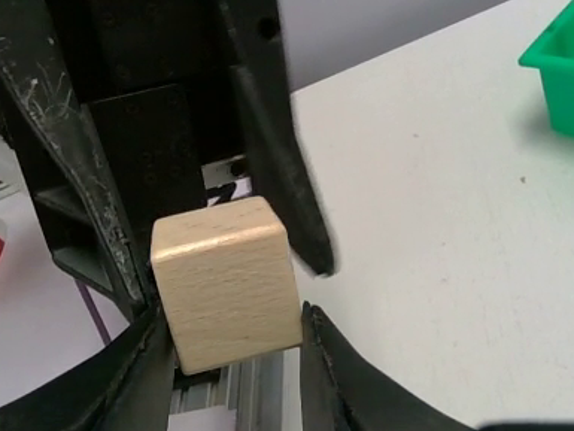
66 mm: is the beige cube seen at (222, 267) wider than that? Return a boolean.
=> false
